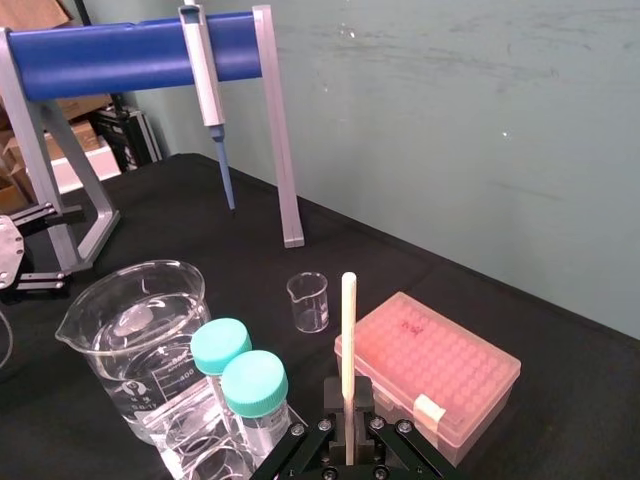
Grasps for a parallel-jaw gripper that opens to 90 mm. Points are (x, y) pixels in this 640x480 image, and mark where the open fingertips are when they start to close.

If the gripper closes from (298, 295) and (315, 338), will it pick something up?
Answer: Yes

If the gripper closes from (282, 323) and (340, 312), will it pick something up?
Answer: Yes

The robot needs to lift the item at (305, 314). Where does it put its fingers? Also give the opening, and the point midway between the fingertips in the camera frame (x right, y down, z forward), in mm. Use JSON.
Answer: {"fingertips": [[277, 318], [343, 312]], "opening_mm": 65, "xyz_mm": [-13, 68, 388]}

